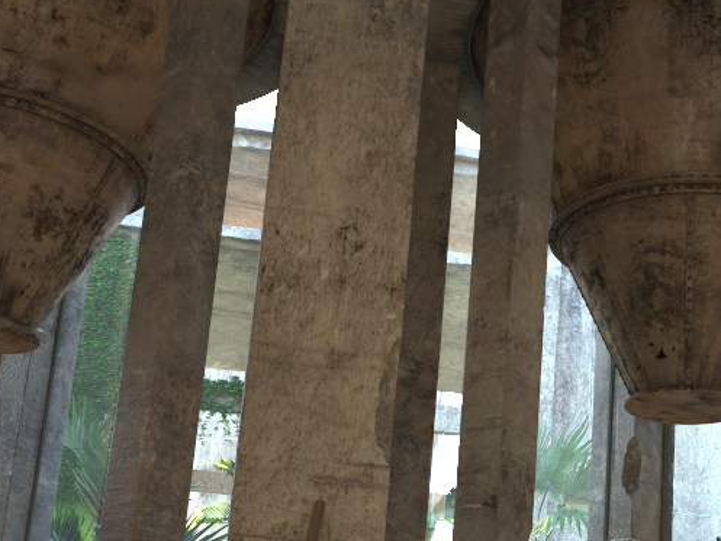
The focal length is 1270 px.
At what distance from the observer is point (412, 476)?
28.7ft

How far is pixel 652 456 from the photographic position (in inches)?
435

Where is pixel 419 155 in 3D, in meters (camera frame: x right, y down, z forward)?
(0.45, -0.83, 9.66)

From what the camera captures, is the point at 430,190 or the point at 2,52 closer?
the point at 2,52

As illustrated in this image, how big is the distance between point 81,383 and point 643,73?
3775cm

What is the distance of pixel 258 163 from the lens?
4781 centimetres

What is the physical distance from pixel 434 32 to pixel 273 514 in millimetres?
5336

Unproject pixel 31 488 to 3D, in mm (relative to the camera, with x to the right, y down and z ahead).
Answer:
(-2735, 1814, 10679)

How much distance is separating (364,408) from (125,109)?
151 inches

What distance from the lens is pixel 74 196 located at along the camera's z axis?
8353mm

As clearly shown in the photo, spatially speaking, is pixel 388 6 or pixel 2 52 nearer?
pixel 388 6

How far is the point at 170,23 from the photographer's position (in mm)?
7742

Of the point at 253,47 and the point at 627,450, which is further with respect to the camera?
the point at 627,450

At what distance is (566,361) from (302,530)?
147ft

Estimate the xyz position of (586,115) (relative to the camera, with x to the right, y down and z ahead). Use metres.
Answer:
(1.49, -1.01, 8.51)

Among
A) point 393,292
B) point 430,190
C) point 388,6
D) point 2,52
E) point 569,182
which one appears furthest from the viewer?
point 430,190

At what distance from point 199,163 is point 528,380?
2176 mm

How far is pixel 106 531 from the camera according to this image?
659cm

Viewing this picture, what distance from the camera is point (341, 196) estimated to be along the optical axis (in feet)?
18.5

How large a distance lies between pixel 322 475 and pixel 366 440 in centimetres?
23

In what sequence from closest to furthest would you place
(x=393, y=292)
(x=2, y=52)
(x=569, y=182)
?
(x=393, y=292), (x=2, y=52), (x=569, y=182)

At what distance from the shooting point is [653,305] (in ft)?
27.3

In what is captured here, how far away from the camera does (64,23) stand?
8115 millimetres
